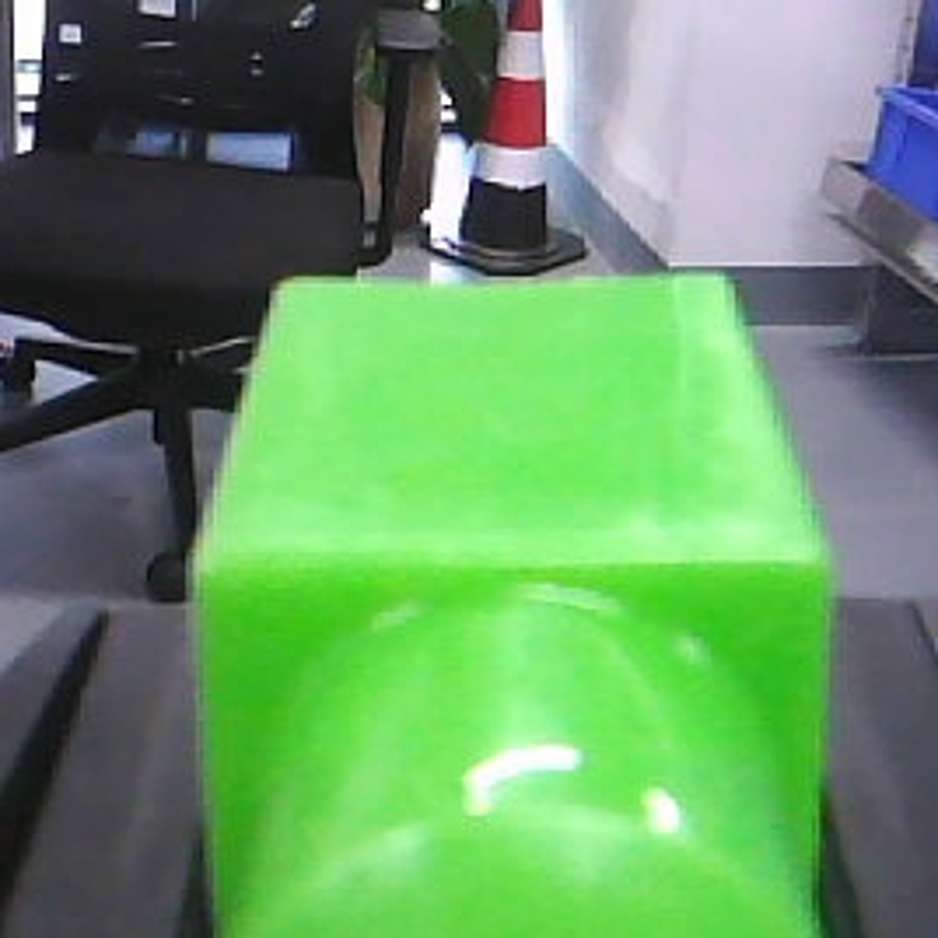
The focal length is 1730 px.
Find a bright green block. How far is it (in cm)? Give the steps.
Pixel: (512, 477)
Edges: (202, 716), (825, 706)
Size in pixels = √((825 - 202)² + (716 - 706)²) = 623 px
True size ≈ 3.2 cm
Depth = focal length × true size / size in pixels = 1730 × 3.2 / 623 = 8.9 cm
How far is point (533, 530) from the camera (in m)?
0.09
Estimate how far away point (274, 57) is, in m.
2.34
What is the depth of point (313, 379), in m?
0.11
